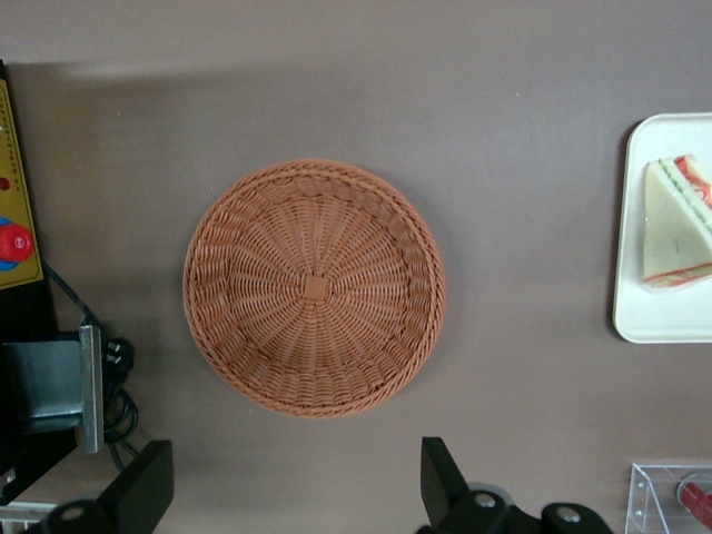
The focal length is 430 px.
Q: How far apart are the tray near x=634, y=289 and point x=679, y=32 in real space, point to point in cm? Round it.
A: Approx. 29 cm
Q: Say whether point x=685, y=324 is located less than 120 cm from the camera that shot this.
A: Yep
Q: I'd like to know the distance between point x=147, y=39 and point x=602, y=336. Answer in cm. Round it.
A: Approx. 64 cm
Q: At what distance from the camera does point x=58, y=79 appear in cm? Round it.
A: Approx. 50 cm
